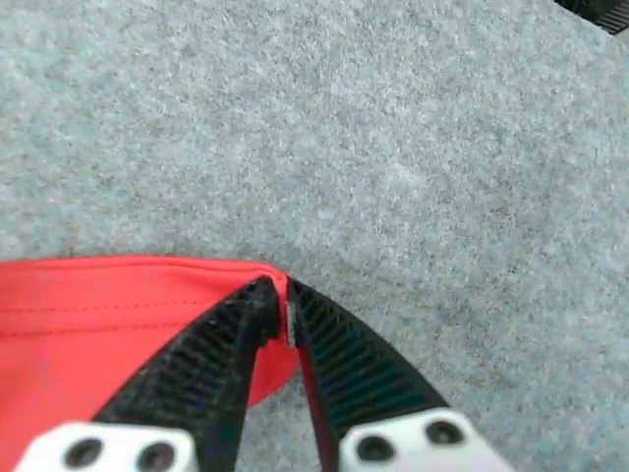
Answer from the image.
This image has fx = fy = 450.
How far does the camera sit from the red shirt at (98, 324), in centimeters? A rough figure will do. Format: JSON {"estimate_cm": 14}
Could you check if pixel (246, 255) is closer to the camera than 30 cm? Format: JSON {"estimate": true}
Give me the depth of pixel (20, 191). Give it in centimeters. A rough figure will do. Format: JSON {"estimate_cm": 14}
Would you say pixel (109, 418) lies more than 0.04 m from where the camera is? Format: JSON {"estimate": true}
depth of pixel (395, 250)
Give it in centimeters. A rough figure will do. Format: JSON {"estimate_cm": 17}
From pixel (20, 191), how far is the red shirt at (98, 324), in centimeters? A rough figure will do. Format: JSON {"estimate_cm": 5}
